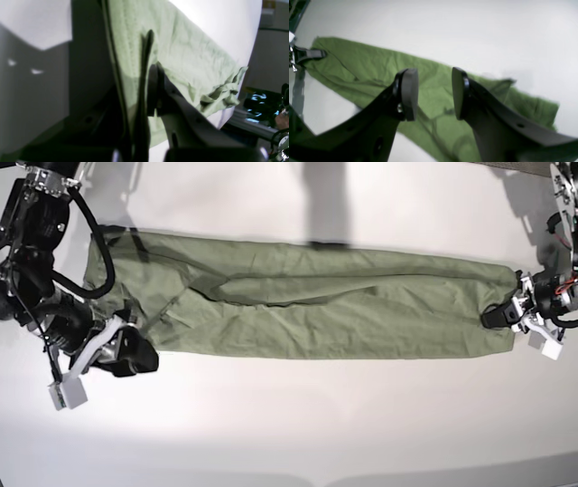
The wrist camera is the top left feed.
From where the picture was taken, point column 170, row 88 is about 0.091m away.
